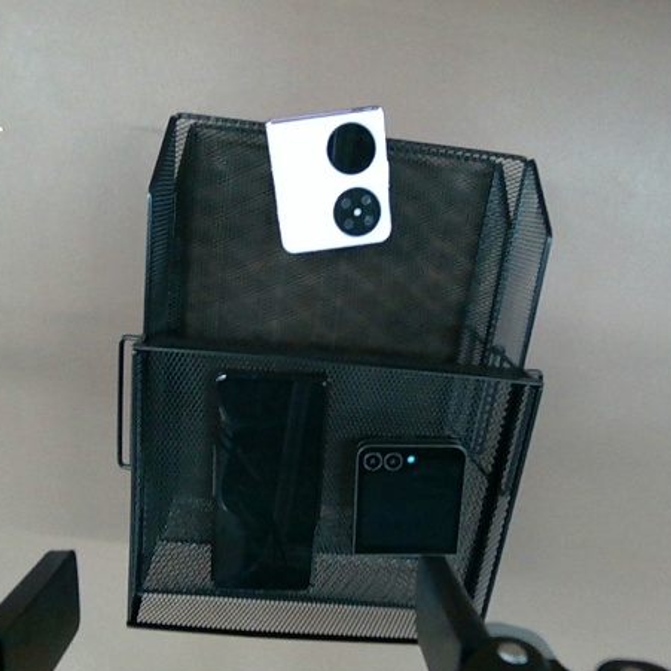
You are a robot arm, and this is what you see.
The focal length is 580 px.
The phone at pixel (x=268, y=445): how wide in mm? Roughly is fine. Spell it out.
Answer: Sixty-nine millimetres
